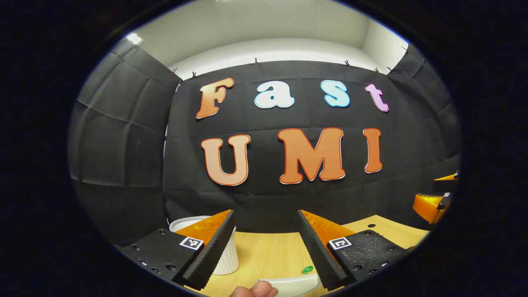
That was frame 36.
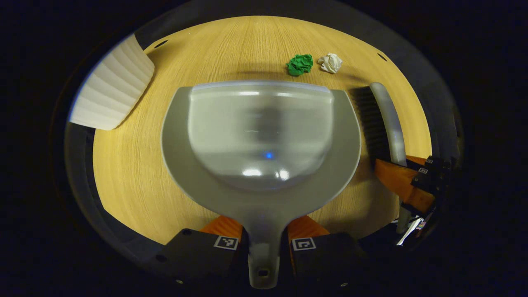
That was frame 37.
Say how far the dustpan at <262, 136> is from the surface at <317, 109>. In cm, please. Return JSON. {"result_cm": 7.6}
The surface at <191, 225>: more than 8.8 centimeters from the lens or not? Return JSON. {"result": true}
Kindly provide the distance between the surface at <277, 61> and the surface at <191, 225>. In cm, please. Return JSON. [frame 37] {"result_cm": 30.3}
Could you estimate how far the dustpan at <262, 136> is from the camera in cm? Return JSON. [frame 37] {"result_cm": 13.9}
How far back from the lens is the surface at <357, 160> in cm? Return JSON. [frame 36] {"result_cm": 55.0}
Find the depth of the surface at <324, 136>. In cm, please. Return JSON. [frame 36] {"result_cm": 57.3}
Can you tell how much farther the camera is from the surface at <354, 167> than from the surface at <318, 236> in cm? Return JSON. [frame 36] {"result_cm": 47.8}
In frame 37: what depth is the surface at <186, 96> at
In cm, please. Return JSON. {"result_cm": 12.5}
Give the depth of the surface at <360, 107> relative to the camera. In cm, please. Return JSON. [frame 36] {"result_cm": 57.6}
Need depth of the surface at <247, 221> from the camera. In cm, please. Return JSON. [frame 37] {"result_cm": 8.8}
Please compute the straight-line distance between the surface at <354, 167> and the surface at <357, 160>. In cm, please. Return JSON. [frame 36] {"result_cm": 4.1}
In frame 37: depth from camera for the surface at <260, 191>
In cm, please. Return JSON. {"result_cm": 12.9}
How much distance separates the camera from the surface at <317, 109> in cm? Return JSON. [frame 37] {"result_cm": 14.1}
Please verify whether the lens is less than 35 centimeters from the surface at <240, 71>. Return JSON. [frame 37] {"result": true}
